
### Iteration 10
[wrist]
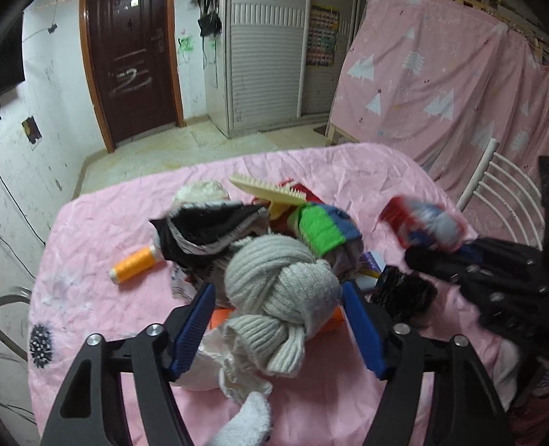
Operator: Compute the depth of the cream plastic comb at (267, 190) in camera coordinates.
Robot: The cream plastic comb at (267, 190) lies at roughly 0.6ft from the camera.

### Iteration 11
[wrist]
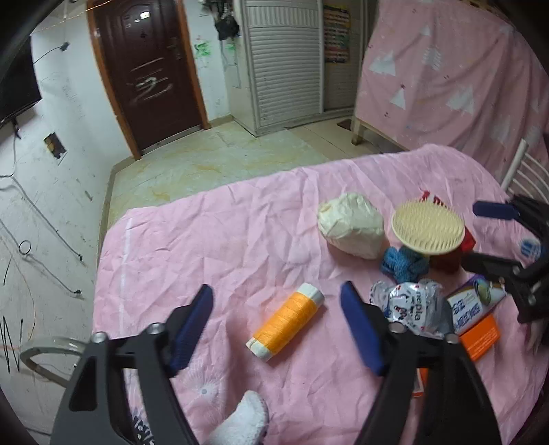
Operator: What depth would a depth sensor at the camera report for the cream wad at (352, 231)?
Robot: From the viewpoint of this photo, the cream wad at (352, 231) is 0.4ft away.
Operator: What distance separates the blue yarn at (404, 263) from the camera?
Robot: Looking through the camera, the blue yarn at (404, 263) is about 0.4ft away.
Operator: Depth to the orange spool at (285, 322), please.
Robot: From the viewpoint of this photo, the orange spool at (285, 322) is 0.4ft away.
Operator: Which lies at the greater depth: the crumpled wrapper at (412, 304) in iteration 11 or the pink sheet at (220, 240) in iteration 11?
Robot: As for the crumpled wrapper at (412, 304) in iteration 11 and the pink sheet at (220, 240) in iteration 11, the farther away is the pink sheet.
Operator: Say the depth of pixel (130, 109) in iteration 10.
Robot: Judging by eye, pixel (130, 109) in iteration 10 is 5.5ft from the camera.

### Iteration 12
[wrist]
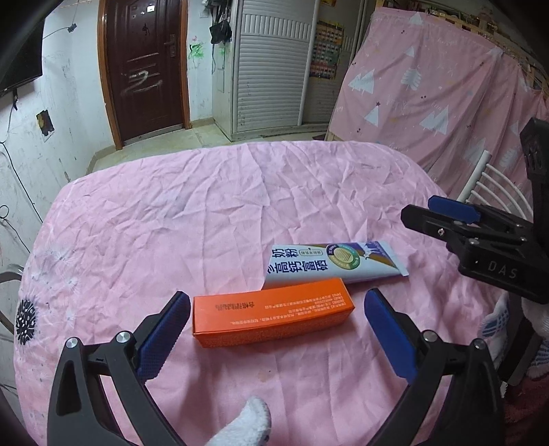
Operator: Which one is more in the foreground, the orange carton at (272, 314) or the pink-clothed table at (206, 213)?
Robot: When the orange carton at (272, 314) and the pink-clothed table at (206, 213) are compared by distance to the camera, the closer is the orange carton.
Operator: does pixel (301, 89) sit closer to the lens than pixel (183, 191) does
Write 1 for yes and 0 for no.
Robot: 0
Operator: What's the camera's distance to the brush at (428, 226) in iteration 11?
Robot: In camera coordinates, the brush at (428, 226) in iteration 11 has a depth of 0.4ft.
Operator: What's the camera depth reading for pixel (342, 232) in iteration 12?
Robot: The camera is separated from pixel (342, 232) in iteration 12 by 0.6ft.
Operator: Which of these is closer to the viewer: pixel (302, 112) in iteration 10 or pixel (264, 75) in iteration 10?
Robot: The nearer to the camera, of pixel (302, 112) in iteration 10 and pixel (264, 75) in iteration 10, is pixel (264, 75) in iteration 10.
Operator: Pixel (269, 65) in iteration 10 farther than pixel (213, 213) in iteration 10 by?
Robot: With pixel (213, 213) in iteration 10 set to zero depth, pixel (269, 65) in iteration 10 sits at 4.6ft.
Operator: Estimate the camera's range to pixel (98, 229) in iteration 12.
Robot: Pixel (98, 229) in iteration 12 lies at roughly 0.5ft from the camera.
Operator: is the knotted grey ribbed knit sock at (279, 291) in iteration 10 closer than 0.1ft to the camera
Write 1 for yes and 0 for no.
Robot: 0
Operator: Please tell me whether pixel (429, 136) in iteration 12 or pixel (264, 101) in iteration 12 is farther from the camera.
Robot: Comparing how far pixel (429, 136) in iteration 12 and pixel (264, 101) in iteration 12 are from the camera, the farther is pixel (264, 101) in iteration 12.
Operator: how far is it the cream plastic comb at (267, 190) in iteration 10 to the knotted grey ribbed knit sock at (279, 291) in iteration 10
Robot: The direct distance between the cream plastic comb at (267, 190) in iteration 10 and the knotted grey ribbed knit sock at (279, 291) in iteration 10 works out to 0.3ft.
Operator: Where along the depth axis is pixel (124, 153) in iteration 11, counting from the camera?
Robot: The estimated depth of pixel (124, 153) in iteration 11 from the camera is 5.5ft.
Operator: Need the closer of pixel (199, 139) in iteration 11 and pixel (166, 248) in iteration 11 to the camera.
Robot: From the camera's viewpoint, the closer of pixel (199, 139) in iteration 11 and pixel (166, 248) in iteration 11 is pixel (166, 248) in iteration 11.
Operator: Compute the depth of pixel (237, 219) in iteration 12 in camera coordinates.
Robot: Pixel (237, 219) in iteration 12 appears at a camera distance of 0.6ft.
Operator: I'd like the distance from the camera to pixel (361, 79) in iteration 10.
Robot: Seen from the camera, pixel (361, 79) in iteration 10 lies at a depth of 4.0ft.
